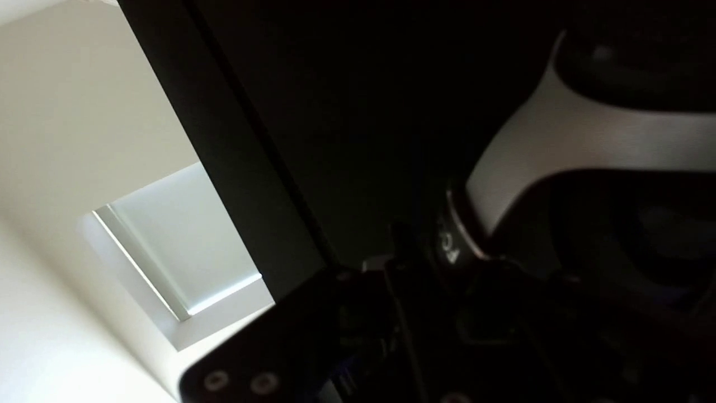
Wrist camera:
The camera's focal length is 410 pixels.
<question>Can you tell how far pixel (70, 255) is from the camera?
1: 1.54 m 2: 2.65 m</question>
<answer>2</answer>
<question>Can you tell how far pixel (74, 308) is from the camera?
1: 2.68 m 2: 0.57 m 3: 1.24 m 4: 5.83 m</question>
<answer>1</answer>
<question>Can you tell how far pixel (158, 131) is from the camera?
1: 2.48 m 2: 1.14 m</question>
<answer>1</answer>
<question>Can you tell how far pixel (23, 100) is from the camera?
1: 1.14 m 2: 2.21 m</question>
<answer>2</answer>
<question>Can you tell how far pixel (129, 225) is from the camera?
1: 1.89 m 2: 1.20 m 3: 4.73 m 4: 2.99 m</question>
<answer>4</answer>
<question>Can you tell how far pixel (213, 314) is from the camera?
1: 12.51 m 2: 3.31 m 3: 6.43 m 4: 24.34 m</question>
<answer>2</answer>
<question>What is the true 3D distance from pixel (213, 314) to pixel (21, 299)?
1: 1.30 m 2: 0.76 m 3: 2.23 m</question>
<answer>1</answer>
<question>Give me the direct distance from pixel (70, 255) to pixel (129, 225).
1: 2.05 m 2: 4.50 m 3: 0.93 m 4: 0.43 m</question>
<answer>4</answer>
